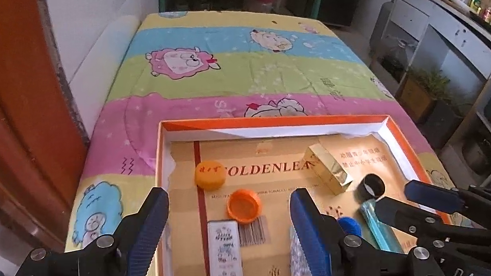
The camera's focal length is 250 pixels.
For the gold box located at 328,168, the width is 2.6cm.
Of the quilt-covered table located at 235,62 and the black cap, the one sitting further away is the quilt-covered table.
The orange-rimmed cardboard tray and the white patterned box located at 227,265 differ in depth, and the closer of them is the white patterned box.
